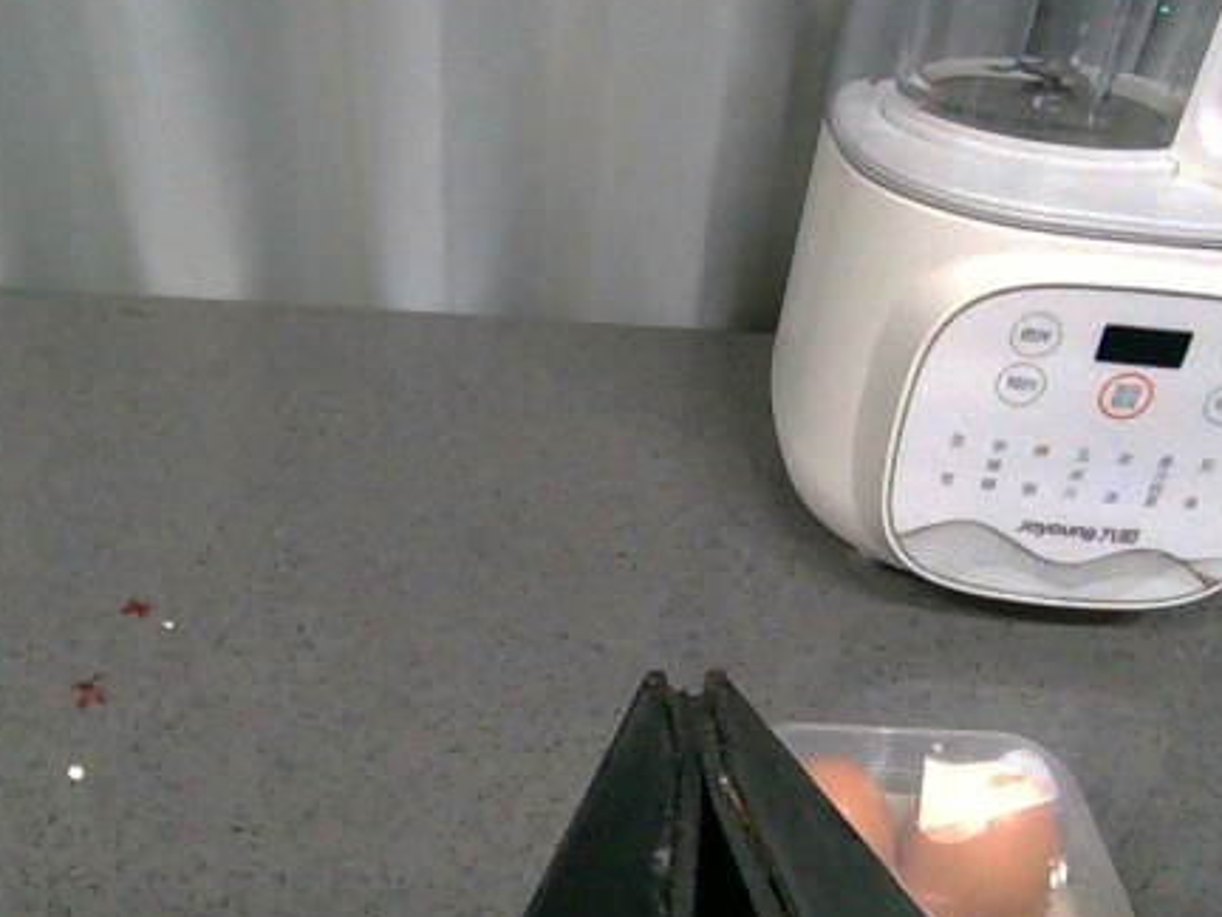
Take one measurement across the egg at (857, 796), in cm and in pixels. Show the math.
Real size: about 2.9 cm
Endpoints: (824, 757), (895, 841)
Size in the image = sqrt((895 - 824)^2 + (841 - 757)^2) = 110 px
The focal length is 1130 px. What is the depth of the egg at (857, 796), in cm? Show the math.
Distance = focal length * real size / size in the image = 1130 * 2.9 / 110 = 29.8 cm
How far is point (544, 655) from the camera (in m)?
0.432
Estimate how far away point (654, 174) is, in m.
0.633
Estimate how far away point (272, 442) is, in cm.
55.3
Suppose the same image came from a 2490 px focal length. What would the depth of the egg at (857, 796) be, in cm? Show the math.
Distance = focal length * real size / size in the image = 2490 * 2.9 / 110 = 65.6 cm
